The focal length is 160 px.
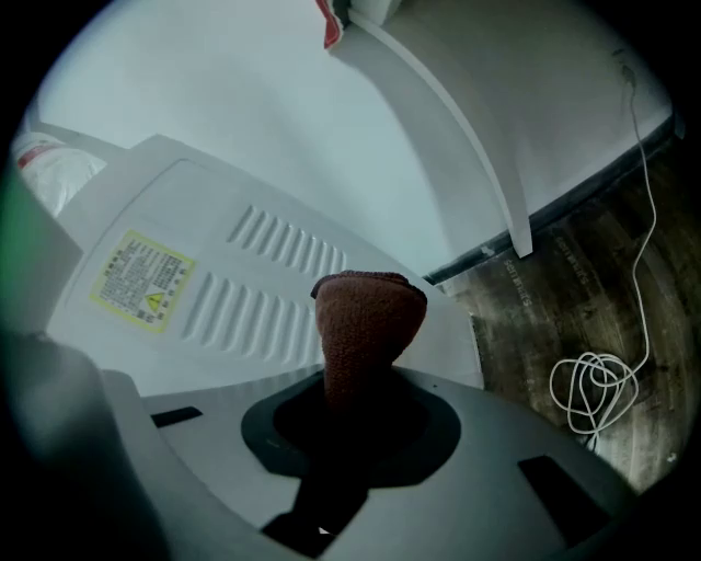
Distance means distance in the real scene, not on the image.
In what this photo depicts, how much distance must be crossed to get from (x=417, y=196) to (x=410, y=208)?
3.8 cm

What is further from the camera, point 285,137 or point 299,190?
point 299,190

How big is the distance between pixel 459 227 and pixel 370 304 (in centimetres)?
48.0

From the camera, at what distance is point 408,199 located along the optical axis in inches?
14.53

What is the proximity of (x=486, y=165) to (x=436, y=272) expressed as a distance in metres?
0.417

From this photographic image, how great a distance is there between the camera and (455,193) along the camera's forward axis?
33.9 cm

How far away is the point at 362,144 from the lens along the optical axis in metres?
0.269

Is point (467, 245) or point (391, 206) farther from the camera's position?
point (467, 245)

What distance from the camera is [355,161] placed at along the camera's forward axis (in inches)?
11.79

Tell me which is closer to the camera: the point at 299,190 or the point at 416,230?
the point at 299,190

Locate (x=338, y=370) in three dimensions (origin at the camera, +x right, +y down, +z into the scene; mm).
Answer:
(-8, 45, 78)

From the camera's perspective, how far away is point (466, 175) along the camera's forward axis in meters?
0.297

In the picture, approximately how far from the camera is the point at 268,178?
322 mm

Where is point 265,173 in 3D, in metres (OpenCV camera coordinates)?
(-0.204, -0.250, 0.312)

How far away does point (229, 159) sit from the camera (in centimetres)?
27.0

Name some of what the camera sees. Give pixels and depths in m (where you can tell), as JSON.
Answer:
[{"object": "cloth", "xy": [367, 323], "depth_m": 0.086}, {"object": "water dispenser", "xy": [208, 290]}]

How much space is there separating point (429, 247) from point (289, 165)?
453mm

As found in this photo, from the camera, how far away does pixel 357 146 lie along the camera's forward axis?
272mm
